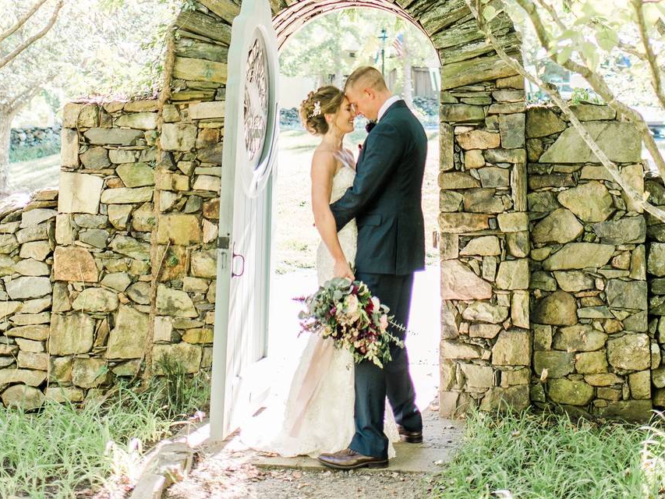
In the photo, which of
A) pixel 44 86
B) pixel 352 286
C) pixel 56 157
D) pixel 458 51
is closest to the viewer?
pixel 352 286

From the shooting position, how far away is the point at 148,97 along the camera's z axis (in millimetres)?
4807

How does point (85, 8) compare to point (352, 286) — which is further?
point (85, 8)

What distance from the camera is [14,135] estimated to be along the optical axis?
15719 mm

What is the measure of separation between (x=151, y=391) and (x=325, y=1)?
9.38 feet

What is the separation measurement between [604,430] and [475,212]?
1.52 m

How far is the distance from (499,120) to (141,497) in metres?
2.96

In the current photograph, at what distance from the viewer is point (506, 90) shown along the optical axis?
4362mm

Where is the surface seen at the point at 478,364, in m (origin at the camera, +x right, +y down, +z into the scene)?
(0.92, 0.73, 4.41)

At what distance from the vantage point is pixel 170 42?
15.0 ft

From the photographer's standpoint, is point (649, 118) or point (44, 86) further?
point (649, 118)

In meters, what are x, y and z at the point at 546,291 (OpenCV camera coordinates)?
(1.37, 0.27, 4.47)

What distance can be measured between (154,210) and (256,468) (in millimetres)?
1935

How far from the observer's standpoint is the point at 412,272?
369 centimetres

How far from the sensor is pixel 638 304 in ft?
14.4

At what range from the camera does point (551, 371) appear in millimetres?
4454

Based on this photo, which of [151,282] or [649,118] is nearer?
[151,282]

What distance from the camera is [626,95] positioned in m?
9.81

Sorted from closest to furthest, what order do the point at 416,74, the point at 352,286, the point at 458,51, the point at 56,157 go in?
1. the point at 352,286
2. the point at 458,51
3. the point at 56,157
4. the point at 416,74

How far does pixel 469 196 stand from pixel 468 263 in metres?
0.43

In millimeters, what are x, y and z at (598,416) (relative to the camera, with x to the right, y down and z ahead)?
(1683, 1059, 4409)

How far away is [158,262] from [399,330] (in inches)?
69.8

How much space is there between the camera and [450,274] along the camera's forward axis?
14.6 ft
